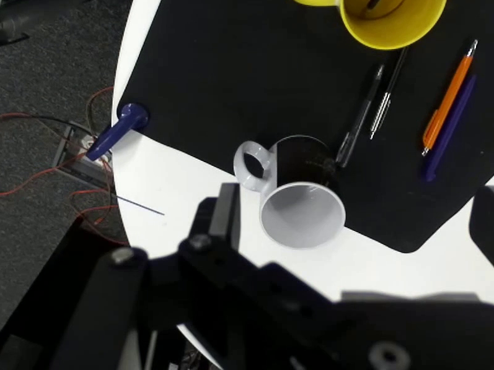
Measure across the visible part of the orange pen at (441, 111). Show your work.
True size ≈ 14.0 cm
Edge pixels: (421, 154), (476, 39)
Apparent size = √((476 - 421)² + (154 - 39)²) = 127 px
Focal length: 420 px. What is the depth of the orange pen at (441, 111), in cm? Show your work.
Depth = focal length · true size / apparent size = 420 · 14.0 / 127 = 46.3 cm
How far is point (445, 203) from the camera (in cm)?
53.9
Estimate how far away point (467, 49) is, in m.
0.440
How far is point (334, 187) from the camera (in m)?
0.430
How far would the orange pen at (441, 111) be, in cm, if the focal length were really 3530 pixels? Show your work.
Depth = focal length · true size / apparent size = 3530 · 14.0 / 127 = 389.1 cm
